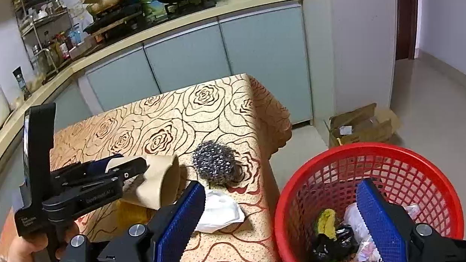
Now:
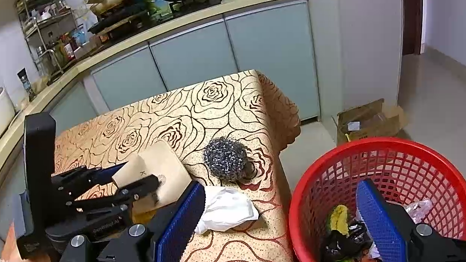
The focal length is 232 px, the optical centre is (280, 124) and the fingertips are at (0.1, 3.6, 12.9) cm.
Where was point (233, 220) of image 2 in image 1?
[220, 222]
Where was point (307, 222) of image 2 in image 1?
[294, 225]
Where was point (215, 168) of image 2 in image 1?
[204, 171]
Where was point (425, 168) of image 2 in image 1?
[413, 173]
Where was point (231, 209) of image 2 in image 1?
[218, 212]
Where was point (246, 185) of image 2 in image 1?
[233, 188]
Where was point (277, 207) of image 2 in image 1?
[263, 210]
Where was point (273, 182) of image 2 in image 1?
[260, 185]
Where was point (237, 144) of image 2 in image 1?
[225, 147]
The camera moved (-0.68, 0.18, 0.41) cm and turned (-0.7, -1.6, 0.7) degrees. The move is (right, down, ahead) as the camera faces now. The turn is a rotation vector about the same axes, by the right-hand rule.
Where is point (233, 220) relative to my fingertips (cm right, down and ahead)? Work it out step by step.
Same point in image 1: (220, 222)
Lens distortion: too large to triangulate
Estimated depth ≈ 19.2 cm
Right of the camera ≈ -4.2 cm
Down from the camera ≈ 8.6 cm
From the fingertips = (right, down, depth) - fingertips = (-4.2, 8.6, 19.2) - (0.1, 3.6, 12.9) = (-4.3, 5.0, 6.3) cm
Would closing now pinch that exact spot? no
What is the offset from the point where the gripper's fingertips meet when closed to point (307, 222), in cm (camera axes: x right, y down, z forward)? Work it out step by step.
Same point in image 1: (294, 225)
Lens distortion: small
Without the rotation = (294, 225) rotated by (0.7, 1.6, -0.7) degrees = (302, 222)
Disparity in x = 302 - 307 = -5 px, too small to triangulate
Estimated depth ≈ 24.5 cm
Right of the camera ≈ 3.1 cm
Down from the camera ≈ 11.1 cm
From the fingertips = (right, down, depth) - fingertips = (3.1, 11.1, 24.5) - (0.1, 3.6, 12.9) = (3.0, 7.5, 11.6) cm
Would closing now pinch that exact spot? no
